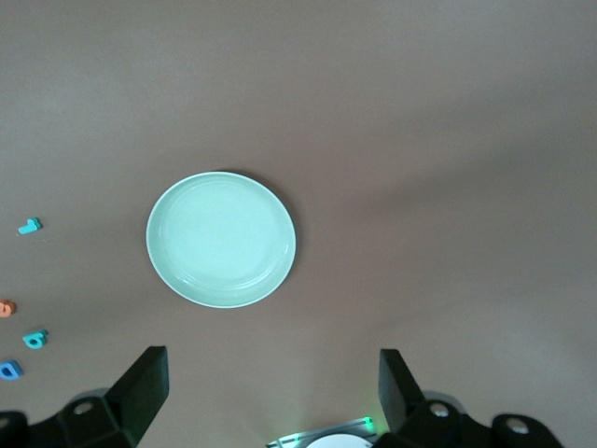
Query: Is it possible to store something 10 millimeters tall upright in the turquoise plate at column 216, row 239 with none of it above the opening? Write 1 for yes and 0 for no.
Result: 1
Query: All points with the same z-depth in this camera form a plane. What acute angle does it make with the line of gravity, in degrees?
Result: 69
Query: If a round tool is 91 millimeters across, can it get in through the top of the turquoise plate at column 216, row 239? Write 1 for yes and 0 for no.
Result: 1
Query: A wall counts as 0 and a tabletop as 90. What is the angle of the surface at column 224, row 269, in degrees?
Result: 88
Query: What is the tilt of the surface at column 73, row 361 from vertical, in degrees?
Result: 90
